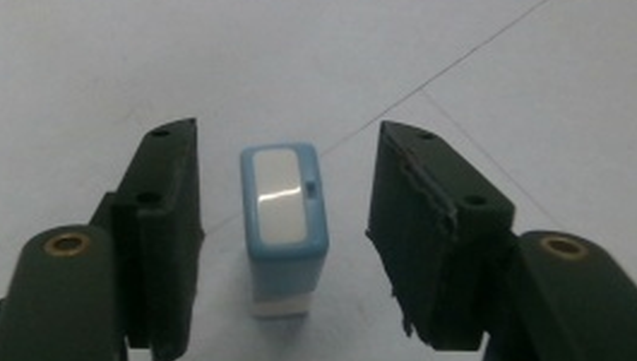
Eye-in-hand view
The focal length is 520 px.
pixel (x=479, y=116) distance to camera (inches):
6.7
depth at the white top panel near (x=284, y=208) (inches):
3.7
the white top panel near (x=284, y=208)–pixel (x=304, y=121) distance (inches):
3.0
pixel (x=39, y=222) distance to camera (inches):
5.8
